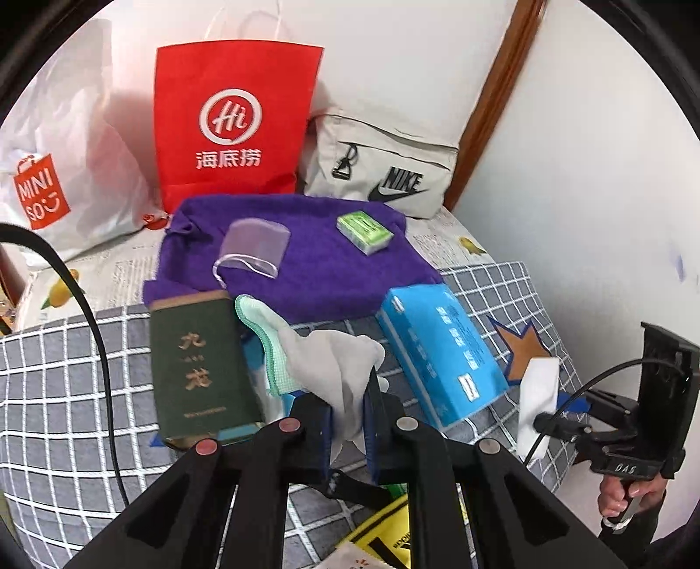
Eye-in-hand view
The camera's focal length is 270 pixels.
From the viewpoint of this photo, the red paper bag located at column 232, row 123 is 0.280 metres away.
The additional distance from the camera to the green sponge located at column 365, row 231, beyond the dark green box located at column 197, row 363, is 0.216 metres.
The image puts the blue tissue pack located at column 442, row 350 at a depth of 0.248 metres.
The camera is separated from the purple towel located at column 306, row 263 by 0.349 metres.
The segment joining the green sponge located at column 365, row 231 and the red paper bag located at column 232, row 123 has a length of 0.253 metres.
Along the camera's viewing axis, the spot at pixel column 347, row 478 is 0.198 metres out.
The distance from the blue tissue pack located at column 442, row 350 to the dark green box located at column 197, row 363 is 0.216 metres.
